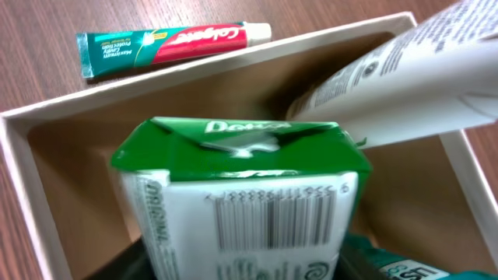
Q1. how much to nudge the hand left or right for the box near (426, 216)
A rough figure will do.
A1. right by 12cm

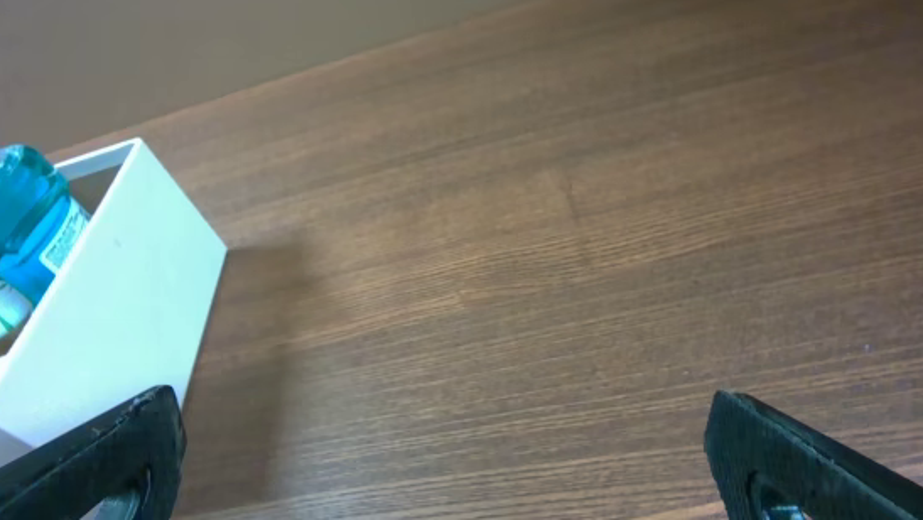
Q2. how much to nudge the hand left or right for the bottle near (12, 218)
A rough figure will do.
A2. left by 22cm

